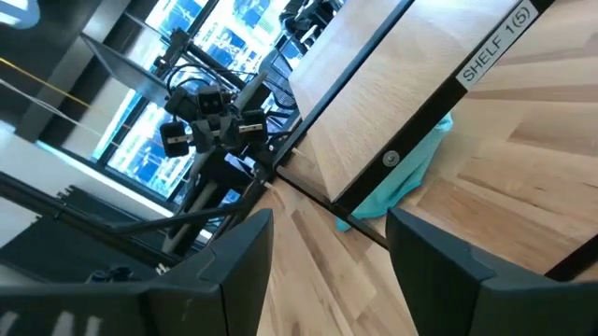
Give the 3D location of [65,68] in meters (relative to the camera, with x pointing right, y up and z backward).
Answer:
(-2.523, 1.061, -3.174)

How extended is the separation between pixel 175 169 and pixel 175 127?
342.7cm

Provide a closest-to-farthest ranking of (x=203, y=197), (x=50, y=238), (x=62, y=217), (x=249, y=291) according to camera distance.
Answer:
(x=249, y=291), (x=62, y=217), (x=203, y=197), (x=50, y=238)

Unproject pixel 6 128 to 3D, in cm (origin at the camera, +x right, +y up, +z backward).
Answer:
(-313.7, 42.6, -316.0)

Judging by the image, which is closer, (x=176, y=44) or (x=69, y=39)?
(x=176, y=44)

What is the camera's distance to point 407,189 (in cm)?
33.2

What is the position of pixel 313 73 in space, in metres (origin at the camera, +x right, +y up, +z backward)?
(0.011, 0.112, -0.356)

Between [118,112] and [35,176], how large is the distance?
1086 millimetres

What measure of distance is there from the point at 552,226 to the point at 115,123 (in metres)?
4.01

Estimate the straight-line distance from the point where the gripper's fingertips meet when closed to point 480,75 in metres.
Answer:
0.09

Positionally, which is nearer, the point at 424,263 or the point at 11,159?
the point at 424,263

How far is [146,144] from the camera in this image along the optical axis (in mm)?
3550

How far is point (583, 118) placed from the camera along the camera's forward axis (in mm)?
224

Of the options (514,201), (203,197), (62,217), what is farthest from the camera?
(203,197)

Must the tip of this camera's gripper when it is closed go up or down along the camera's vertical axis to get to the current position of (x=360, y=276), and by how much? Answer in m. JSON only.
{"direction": "down", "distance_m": 0.096}

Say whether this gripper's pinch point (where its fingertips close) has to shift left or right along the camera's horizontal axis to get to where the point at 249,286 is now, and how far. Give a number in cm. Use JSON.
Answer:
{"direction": "left", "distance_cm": 2.4}

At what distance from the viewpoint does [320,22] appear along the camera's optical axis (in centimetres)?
315.9

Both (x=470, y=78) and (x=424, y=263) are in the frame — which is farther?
(x=470, y=78)

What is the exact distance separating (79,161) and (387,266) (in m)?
4.06

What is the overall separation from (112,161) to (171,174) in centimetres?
65.7

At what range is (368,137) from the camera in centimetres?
15.0

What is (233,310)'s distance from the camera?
0.06 m

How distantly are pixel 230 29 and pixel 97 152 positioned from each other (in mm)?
2080

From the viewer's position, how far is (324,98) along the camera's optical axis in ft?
0.83

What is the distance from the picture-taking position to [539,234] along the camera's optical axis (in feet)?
0.67

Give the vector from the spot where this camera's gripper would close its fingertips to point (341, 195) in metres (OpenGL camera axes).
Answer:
(0.007, 0.006, -0.032)

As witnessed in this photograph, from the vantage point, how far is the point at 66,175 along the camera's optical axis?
131.77 inches
